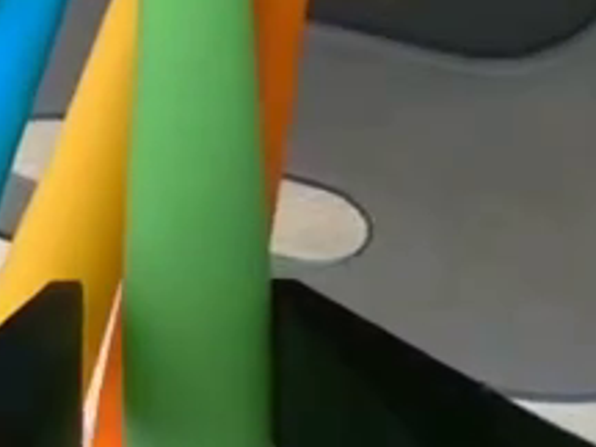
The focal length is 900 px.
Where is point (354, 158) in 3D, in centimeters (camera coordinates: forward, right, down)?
(19.7, 1.1, -1.4)

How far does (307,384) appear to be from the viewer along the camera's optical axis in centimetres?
9.1

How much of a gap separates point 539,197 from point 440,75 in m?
0.03

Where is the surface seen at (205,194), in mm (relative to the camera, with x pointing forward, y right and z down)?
(99, -10, -3)

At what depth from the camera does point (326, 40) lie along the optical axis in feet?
0.60

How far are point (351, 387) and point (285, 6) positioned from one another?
0.05m

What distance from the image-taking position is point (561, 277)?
0.20 meters

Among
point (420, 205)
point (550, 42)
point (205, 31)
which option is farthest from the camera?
point (420, 205)

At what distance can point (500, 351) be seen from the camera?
0.22 metres

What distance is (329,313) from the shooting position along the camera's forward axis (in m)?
0.10

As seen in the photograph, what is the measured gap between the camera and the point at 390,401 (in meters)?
0.08

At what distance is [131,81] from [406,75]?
8.5 centimetres

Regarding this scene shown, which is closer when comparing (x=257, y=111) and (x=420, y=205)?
(x=257, y=111)

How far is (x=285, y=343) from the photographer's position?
0.10 m

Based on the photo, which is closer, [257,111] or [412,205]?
[257,111]

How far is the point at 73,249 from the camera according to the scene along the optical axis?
4.27 inches

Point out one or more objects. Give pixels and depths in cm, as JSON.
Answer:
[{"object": "green silicone handle", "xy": [194, 131], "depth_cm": 9.9}]
